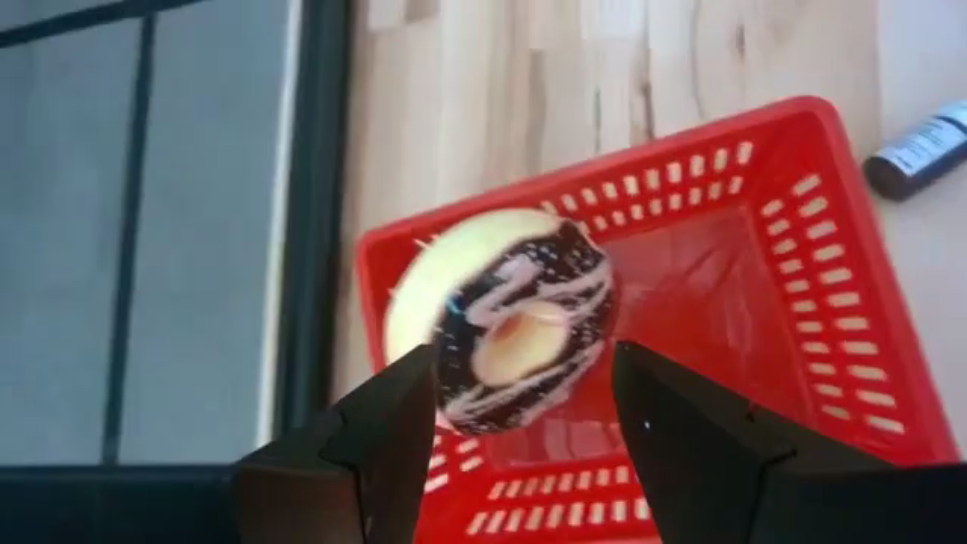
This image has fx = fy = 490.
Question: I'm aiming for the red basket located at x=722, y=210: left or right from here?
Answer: Should be right.

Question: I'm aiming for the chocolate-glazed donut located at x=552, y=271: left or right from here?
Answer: Should be right.

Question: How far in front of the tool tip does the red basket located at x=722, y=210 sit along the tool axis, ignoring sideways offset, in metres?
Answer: That'd be 0.089 metres.

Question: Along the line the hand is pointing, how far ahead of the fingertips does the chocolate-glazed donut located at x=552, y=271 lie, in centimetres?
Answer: Approximately 4.8 centimetres.

